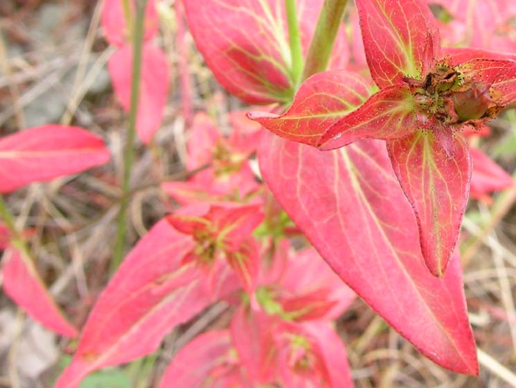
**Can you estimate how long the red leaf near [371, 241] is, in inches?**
1.8 inches

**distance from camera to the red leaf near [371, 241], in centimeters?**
13.6 centimeters

